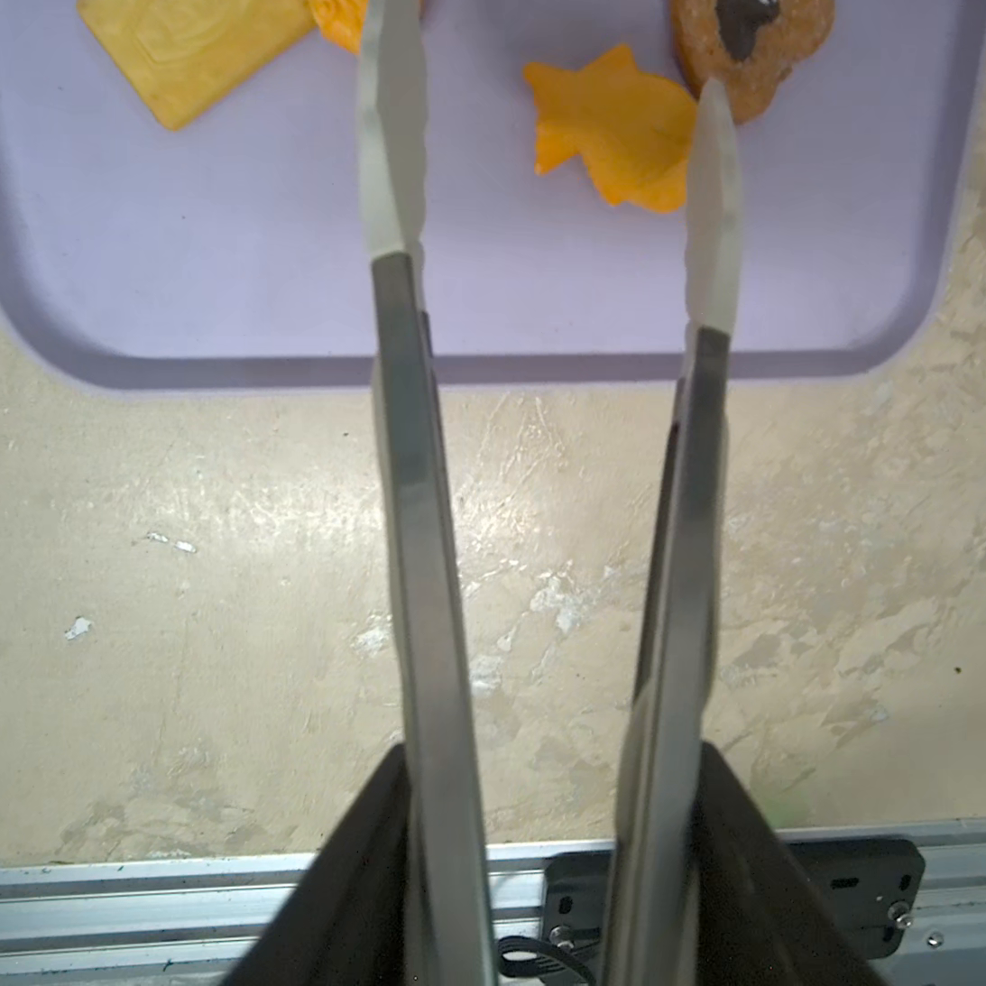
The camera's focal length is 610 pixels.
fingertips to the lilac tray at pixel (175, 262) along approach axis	5 inches
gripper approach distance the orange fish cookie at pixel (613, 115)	6 inches
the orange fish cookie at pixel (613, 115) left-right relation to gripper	right
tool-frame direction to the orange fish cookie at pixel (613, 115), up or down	up
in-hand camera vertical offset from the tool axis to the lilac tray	up 2 inches
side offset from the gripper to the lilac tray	left 5 inches
